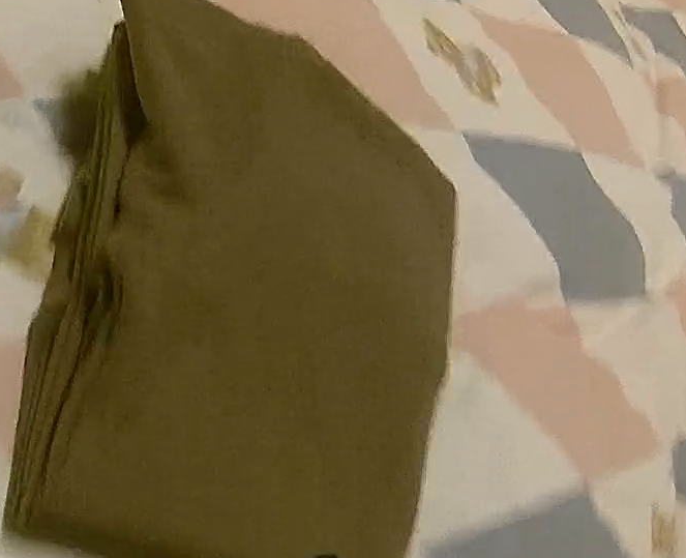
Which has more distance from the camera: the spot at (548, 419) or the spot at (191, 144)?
I think the spot at (548, 419).
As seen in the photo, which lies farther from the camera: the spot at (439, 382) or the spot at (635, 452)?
The spot at (635, 452) is the farther one.
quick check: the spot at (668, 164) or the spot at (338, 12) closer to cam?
The spot at (338, 12) is closer to the camera.
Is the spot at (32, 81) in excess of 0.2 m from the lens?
yes
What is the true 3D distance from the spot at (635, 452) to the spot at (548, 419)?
Approximately 0.095 m.
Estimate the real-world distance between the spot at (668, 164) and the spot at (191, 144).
I'd say 0.567 m.
